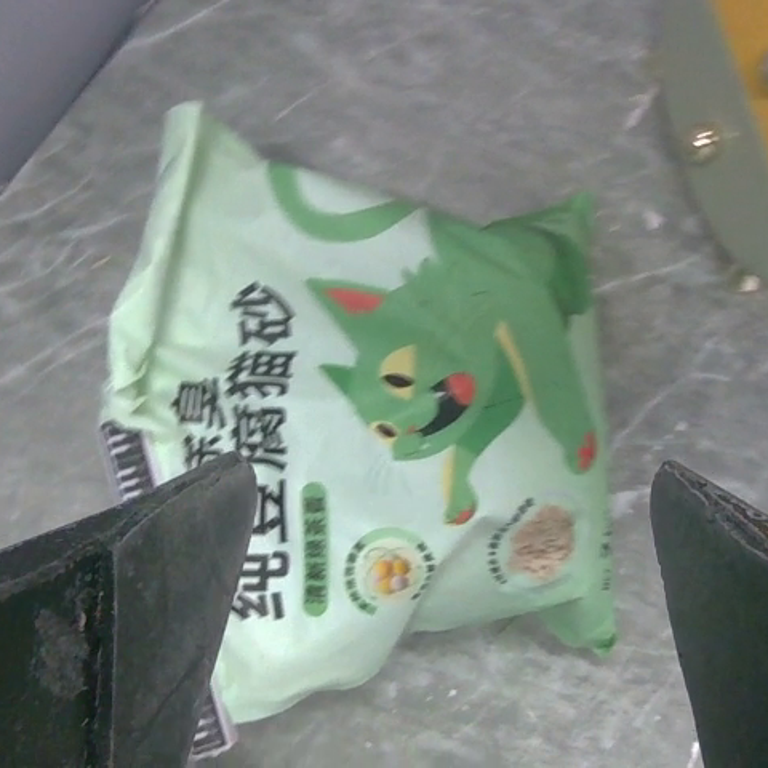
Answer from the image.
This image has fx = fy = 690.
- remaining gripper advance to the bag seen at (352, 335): 12.9 cm
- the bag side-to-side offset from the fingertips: left by 5.1 cm
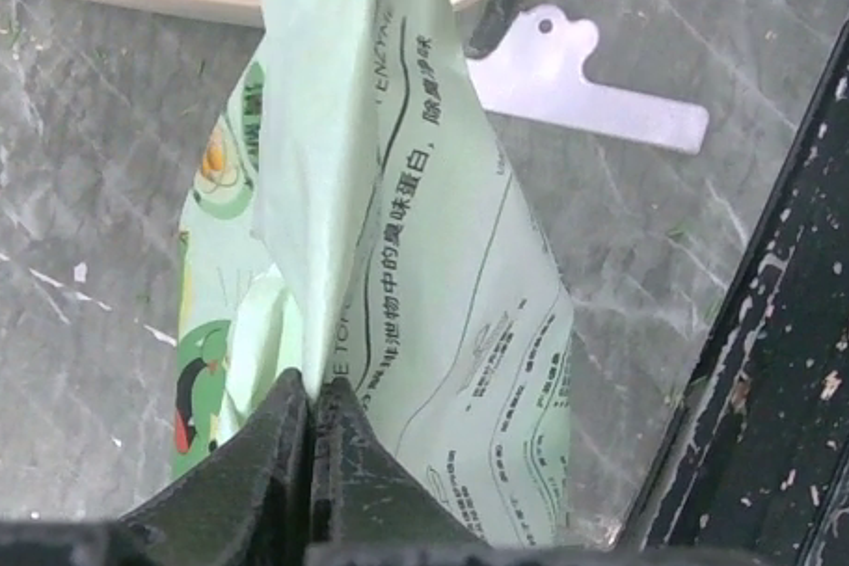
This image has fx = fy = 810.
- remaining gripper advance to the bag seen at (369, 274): 2.2 cm
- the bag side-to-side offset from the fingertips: right by 0.9 cm
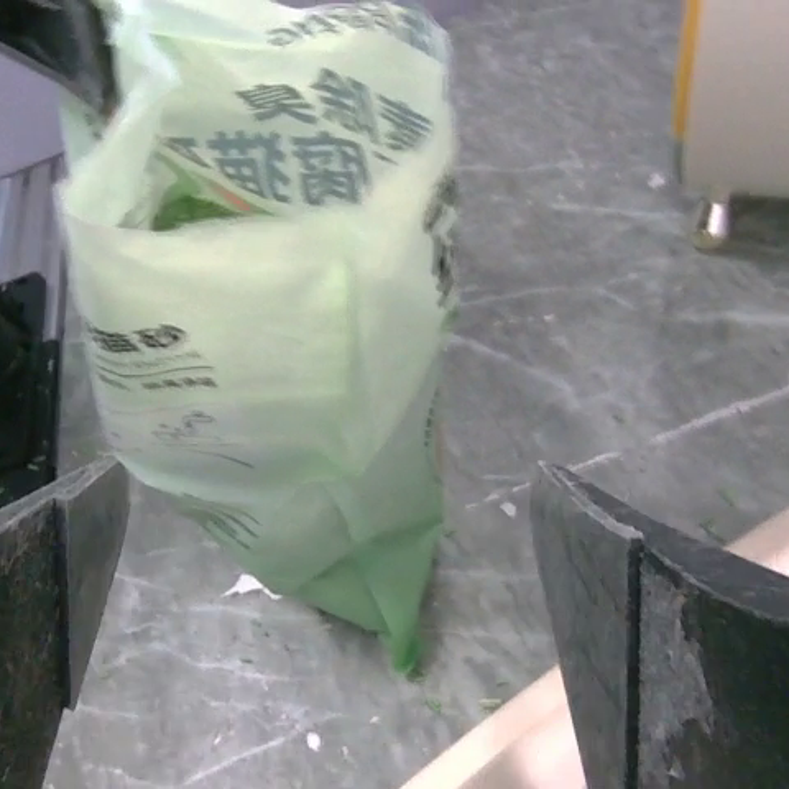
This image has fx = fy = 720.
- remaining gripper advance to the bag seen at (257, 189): 6.8 cm
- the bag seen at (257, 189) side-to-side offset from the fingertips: left by 1.8 cm
